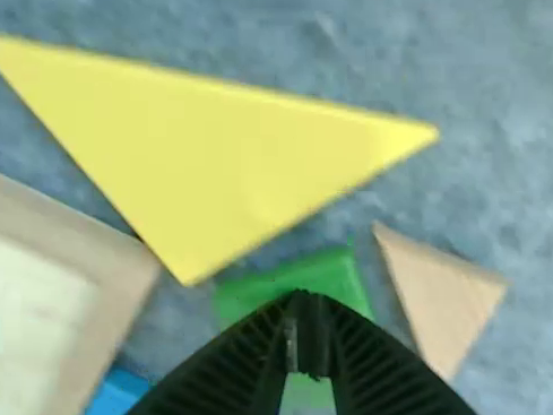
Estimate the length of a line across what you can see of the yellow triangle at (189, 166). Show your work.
Physical span ≈ 4.4 cm
Opposite edges: (168, 266), (208, 78)
Span in pixels = √((208 - 168)² + (266 - 78)²) = 192 px
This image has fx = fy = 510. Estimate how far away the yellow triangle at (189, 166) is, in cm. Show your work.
Distance = focal length · physical span / span in pixels = 510 · 4.4 / 192 = 11.7 cm
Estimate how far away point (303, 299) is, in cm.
11.6
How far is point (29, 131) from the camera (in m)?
0.116
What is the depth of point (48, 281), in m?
0.126
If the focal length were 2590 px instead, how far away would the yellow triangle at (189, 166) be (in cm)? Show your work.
Distance = focal length · physical span / span in pixels = 2590 · 4.4 / 192 = 59.4 cm
